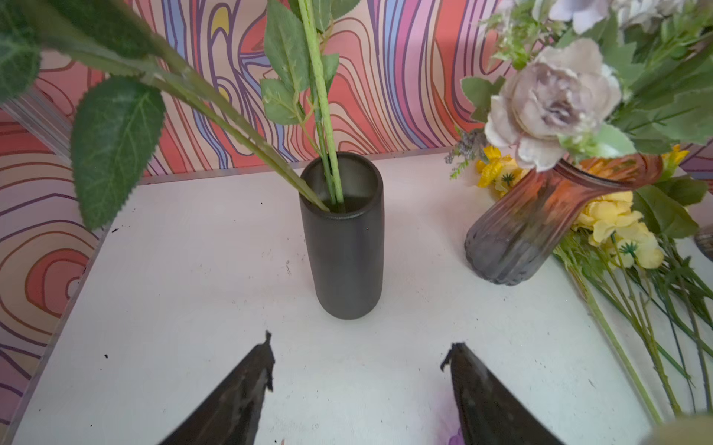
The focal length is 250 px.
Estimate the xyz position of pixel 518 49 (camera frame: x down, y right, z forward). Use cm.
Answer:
(-10.3, 10.5, 16.2)

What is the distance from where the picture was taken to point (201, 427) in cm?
6.0

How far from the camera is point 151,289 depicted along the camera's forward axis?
0.372m

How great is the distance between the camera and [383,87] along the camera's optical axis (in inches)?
17.77

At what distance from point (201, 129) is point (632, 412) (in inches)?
28.85

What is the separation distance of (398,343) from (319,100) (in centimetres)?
29.1

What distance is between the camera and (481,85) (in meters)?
0.203

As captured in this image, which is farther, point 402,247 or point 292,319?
point 402,247

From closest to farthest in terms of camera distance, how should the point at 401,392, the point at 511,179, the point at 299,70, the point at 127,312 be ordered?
the point at 299,70 → the point at 401,392 → the point at 127,312 → the point at 511,179

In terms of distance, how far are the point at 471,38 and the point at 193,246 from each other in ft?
1.843

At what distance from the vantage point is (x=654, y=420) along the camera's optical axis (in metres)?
0.288

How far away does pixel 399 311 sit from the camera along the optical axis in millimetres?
356

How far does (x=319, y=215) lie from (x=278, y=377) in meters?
0.237

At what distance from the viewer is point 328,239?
202mm

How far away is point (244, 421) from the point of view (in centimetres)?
8.0

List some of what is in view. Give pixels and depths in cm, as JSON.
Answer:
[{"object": "black vase", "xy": [343, 250], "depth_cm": 21.6}, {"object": "table", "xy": [193, 270], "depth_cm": 38.8}]

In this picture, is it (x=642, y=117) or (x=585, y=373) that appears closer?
(x=642, y=117)

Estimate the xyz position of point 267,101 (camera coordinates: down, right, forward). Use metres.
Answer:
(-0.091, -0.075, 0.207)
